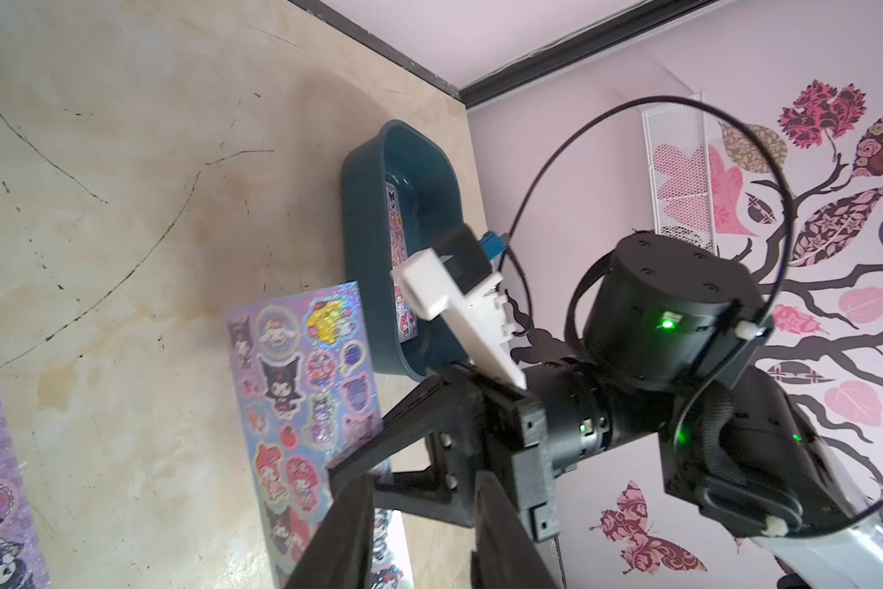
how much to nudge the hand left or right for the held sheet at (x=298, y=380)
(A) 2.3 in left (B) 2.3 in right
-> A
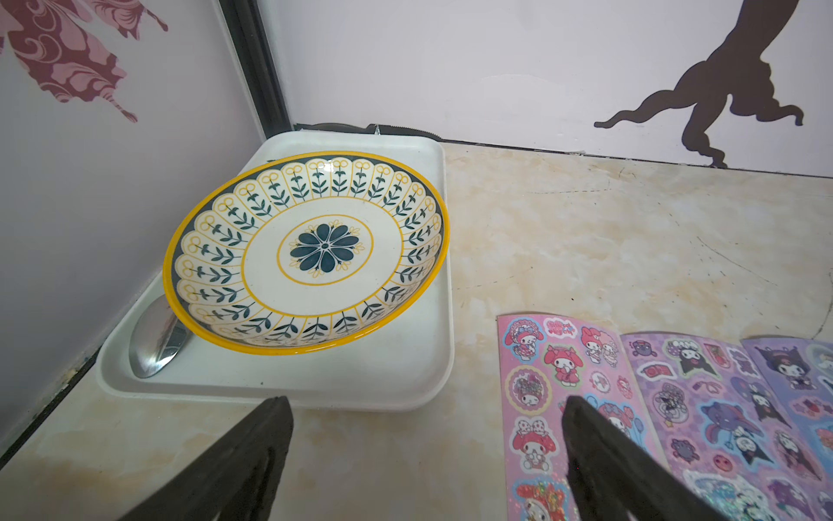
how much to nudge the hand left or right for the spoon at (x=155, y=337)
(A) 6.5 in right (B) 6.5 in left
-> B
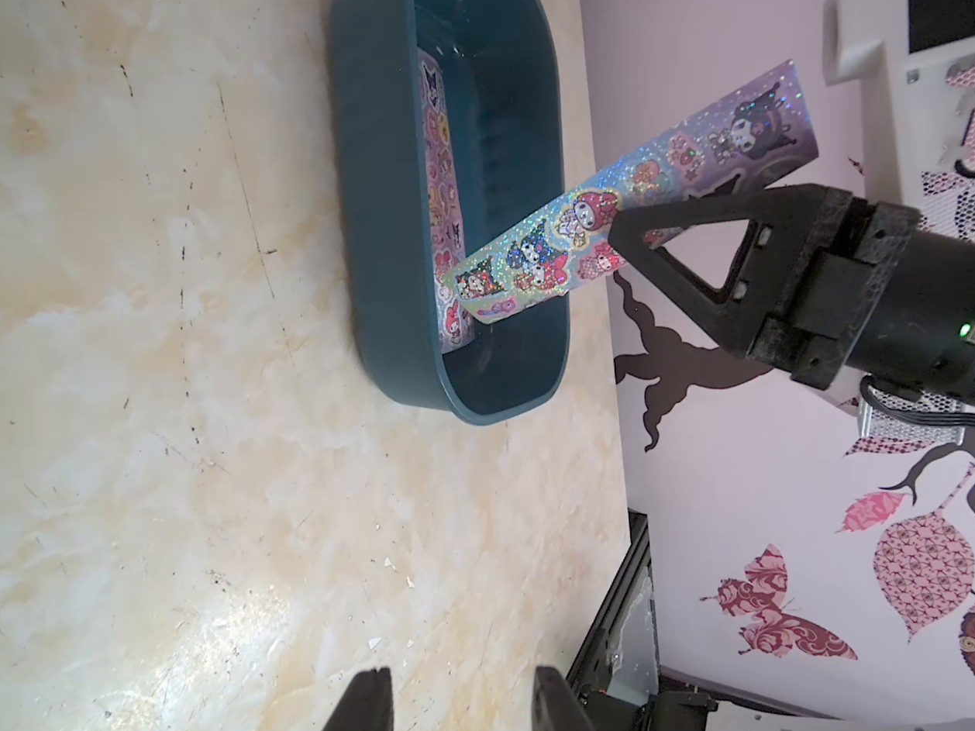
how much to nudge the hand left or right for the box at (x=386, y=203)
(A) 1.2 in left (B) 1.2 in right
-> A
